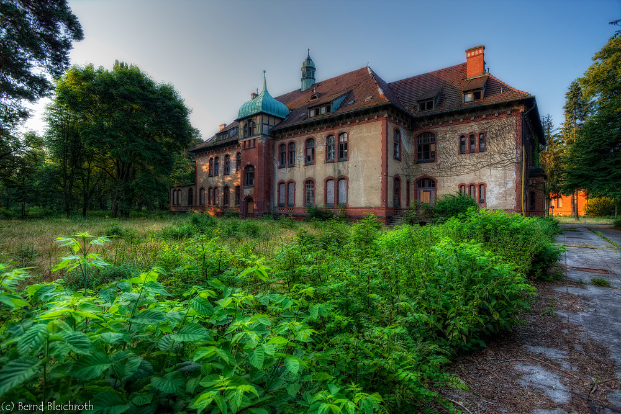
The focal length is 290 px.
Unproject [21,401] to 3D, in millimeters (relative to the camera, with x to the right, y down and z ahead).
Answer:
(-1292, 871, 1286)

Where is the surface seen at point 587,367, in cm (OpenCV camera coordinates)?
(297, 172, 308)

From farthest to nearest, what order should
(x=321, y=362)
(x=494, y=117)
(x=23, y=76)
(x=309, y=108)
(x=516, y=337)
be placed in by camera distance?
(x=309, y=108), (x=494, y=117), (x=23, y=76), (x=516, y=337), (x=321, y=362)

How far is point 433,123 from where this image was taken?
829 inches

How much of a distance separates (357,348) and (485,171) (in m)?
20.6

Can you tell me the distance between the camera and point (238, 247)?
22.5ft

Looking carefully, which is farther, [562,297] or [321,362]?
[562,297]

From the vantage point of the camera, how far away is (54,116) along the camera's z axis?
22688 millimetres

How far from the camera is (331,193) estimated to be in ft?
74.2

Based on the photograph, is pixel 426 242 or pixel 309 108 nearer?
pixel 426 242

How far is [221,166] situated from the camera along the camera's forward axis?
101 ft

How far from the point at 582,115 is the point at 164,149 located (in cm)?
4619

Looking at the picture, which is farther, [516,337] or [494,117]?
[494,117]

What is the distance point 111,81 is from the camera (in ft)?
74.0

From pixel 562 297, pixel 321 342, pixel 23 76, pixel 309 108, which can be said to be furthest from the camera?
pixel 309 108

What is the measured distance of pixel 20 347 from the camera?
1126mm

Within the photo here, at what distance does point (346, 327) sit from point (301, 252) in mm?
1986

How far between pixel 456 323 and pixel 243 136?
2686 cm

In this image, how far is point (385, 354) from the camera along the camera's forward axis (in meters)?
2.13

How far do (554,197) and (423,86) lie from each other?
66.4ft

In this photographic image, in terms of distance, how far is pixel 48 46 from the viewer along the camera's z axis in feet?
40.5

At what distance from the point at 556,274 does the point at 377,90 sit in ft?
56.9

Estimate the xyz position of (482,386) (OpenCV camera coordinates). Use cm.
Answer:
(168, 175, 280)
